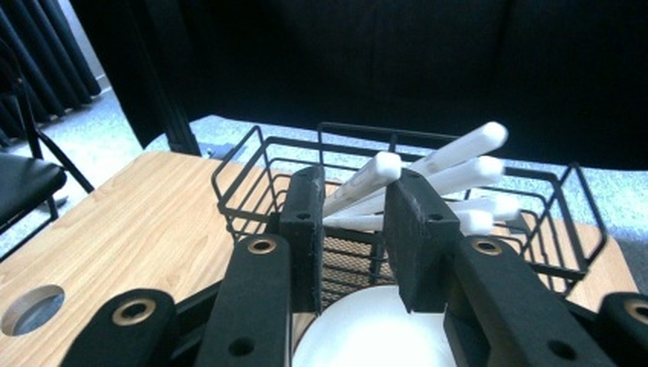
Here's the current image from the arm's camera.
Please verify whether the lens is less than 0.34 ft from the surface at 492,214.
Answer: yes
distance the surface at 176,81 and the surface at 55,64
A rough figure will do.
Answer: 3 ft
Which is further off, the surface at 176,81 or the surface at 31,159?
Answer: the surface at 176,81
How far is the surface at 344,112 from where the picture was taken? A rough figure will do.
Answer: 4 ft
